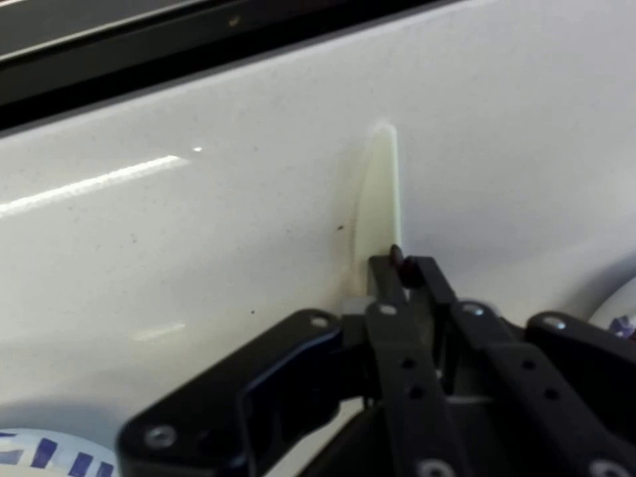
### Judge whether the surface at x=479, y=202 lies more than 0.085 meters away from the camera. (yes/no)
yes

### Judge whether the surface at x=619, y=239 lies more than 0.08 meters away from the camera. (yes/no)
yes

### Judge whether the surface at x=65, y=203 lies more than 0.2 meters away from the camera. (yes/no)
no

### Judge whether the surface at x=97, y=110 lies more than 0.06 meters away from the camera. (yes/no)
yes

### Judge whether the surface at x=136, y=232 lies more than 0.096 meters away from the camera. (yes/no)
yes

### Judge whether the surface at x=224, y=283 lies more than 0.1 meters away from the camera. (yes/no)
yes

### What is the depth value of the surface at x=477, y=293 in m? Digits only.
0.188

